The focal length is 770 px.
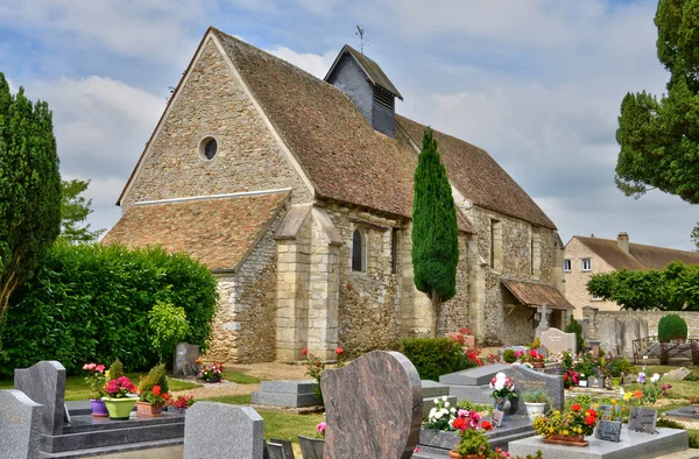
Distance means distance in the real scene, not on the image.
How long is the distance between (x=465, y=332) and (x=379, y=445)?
53.7ft

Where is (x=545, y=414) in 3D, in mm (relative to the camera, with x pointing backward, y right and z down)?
(-10727, 2722, 2560)

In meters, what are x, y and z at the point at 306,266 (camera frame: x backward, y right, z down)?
(-21.14, -1.16, 1.00)

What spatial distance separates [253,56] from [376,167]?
5396mm

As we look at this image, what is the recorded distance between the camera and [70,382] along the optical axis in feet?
49.3

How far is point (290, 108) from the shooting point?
23922 millimetres

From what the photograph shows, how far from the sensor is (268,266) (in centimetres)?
2072

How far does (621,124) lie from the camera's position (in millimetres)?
23094

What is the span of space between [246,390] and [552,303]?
836 inches

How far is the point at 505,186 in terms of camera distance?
35.2 m

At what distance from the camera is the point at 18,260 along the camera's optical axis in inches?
568

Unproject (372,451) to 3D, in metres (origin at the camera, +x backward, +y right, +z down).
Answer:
(-6.55, 0.19, 1.88)

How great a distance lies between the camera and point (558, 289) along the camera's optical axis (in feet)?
120

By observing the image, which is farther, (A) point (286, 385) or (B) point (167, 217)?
(B) point (167, 217)

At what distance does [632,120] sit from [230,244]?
40.2ft

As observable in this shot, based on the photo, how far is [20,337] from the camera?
1464 centimetres

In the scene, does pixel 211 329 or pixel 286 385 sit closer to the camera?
pixel 286 385

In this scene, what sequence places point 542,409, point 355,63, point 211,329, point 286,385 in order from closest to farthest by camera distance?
1. point 542,409
2. point 286,385
3. point 211,329
4. point 355,63

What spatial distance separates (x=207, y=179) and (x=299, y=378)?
8072mm

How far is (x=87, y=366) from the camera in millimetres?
10422

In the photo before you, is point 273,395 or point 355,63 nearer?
point 273,395

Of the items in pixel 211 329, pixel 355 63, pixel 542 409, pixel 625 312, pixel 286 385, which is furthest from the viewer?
pixel 625 312

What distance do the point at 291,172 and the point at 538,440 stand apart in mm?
13740
